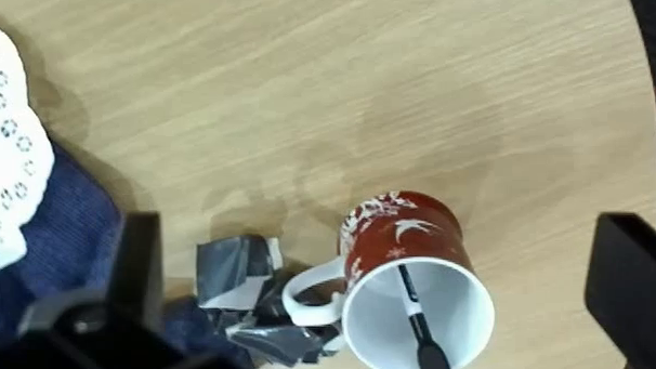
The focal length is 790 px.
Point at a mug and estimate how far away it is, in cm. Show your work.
Position in the image: (403, 233)
Endpoints: (339, 237), (475, 357)
Size in the image = √((475 - 339)² + (357 - 237)²) = 181 px
True size ≈ 11.9 cm
Distance from the camera = focal length × true size / size in the image = 790 × 11.9 / 181 = 51.9 cm
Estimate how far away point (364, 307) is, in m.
0.562
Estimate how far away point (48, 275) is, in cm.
59.4
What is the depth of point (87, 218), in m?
0.574
